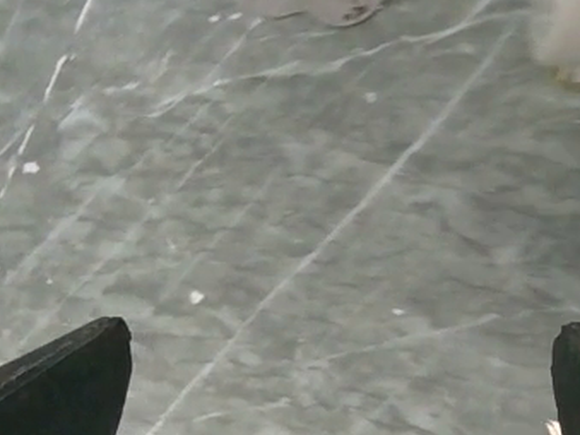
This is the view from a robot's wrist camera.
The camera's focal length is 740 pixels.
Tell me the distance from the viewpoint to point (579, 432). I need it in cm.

Point (579, 432) sits about 12.4 centimetres away.

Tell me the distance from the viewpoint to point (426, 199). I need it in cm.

Point (426, 199) sits about 35.6 centimetres away.

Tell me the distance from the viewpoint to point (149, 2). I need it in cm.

Point (149, 2) sits about 40.4 centimetres away.

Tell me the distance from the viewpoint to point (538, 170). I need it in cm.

Point (538, 170) sits about 35.0 centimetres away.

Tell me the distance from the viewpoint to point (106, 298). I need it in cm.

Point (106, 298) sits about 37.4 centimetres away.

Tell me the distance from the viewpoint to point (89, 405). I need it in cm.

Point (89, 405) sits about 13.1 centimetres away.

